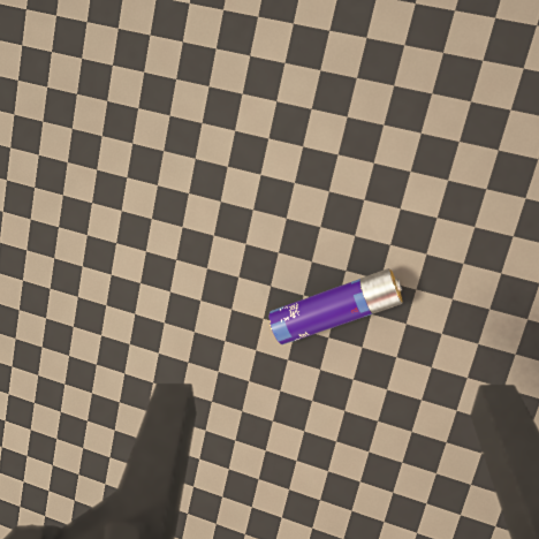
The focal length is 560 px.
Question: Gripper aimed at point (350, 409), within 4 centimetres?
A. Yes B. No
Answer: B

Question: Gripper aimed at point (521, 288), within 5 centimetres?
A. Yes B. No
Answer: B

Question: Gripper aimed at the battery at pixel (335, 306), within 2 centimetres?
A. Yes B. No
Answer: B

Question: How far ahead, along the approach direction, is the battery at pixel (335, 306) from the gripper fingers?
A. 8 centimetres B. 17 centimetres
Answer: A

